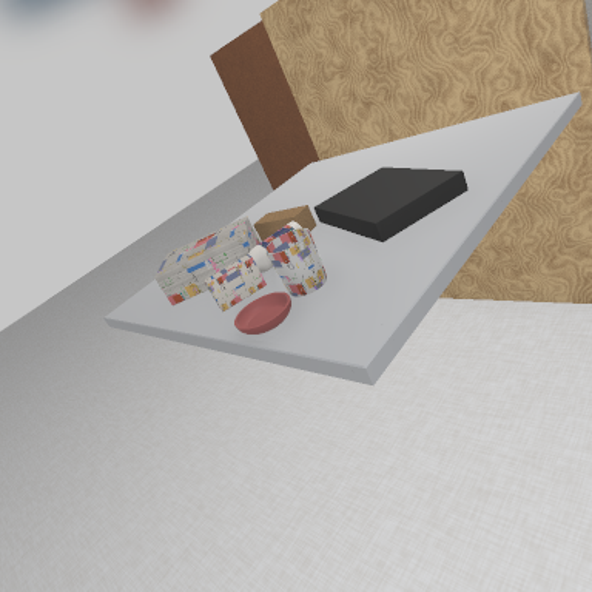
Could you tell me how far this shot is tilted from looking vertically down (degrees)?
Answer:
Approx. 65 deg.
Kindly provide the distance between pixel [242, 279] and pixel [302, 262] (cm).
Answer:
Approx. 15.1 cm.
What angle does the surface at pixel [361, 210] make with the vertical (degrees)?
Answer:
Approx. 89 deg.
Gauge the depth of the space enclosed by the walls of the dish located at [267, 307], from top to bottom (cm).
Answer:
Approx. 1.8 cm.
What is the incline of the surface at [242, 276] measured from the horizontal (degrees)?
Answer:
Approx. 90 deg.
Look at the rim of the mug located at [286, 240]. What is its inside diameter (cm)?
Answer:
Approx. 7.3 cm.
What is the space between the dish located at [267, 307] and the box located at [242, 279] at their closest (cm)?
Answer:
Approx. 7.4 cm.
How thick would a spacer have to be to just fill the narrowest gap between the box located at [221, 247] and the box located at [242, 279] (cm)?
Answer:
Approx. 8.0 cm.
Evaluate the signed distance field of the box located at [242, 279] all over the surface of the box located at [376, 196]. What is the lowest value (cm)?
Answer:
Approx. 18.9 cm.
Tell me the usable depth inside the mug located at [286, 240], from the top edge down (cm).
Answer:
Approx. 7.9 cm.
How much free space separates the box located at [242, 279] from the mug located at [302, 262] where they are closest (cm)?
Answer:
Approx. 6.4 cm.
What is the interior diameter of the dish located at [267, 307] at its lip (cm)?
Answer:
Approx. 8.6 cm.
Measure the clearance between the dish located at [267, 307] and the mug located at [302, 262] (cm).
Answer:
Approx. 1.3 cm.
